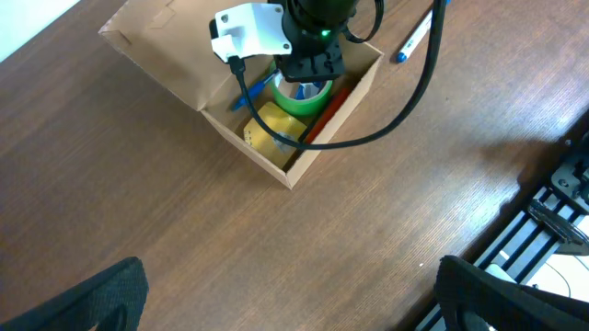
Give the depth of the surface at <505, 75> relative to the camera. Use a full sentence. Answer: The surface at <505, 75> appears at a camera distance of 44.8 cm.
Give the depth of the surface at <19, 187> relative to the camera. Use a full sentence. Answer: The surface at <19, 187> appears at a camera distance of 45.6 cm.
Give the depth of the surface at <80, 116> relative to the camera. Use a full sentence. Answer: The surface at <80, 116> appears at a camera distance of 47.6 cm.
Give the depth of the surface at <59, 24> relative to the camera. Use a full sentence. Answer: The surface at <59, 24> appears at a camera distance of 51.7 cm.
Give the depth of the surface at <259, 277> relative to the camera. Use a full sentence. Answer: The surface at <259, 277> appears at a camera distance of 40.7 cm.
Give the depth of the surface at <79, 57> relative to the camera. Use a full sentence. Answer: The surface at <79, 57> appears at a camera distance of 50.0 cm.
